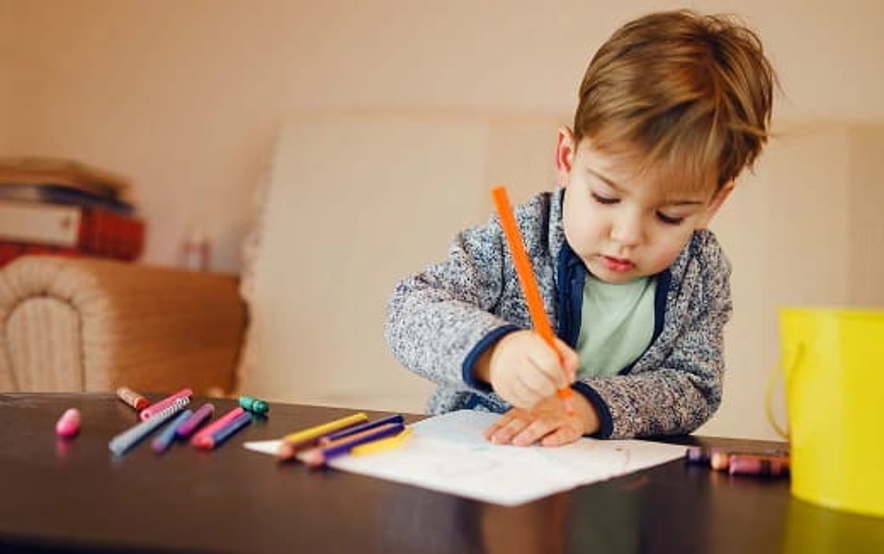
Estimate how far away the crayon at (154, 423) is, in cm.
53.8
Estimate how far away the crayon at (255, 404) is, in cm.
66.5
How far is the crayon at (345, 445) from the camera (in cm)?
52.1
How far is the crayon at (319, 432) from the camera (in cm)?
52.1
